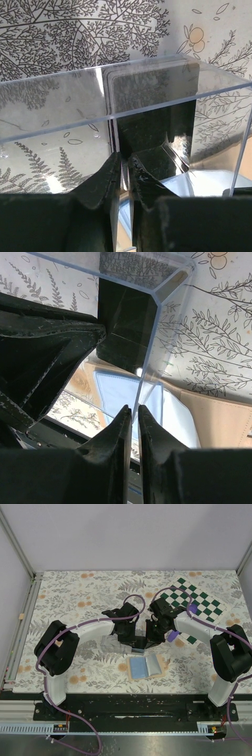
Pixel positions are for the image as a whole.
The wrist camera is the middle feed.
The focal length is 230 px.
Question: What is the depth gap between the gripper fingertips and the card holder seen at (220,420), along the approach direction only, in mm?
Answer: 16

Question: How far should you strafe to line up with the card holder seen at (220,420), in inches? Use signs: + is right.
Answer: 2.9

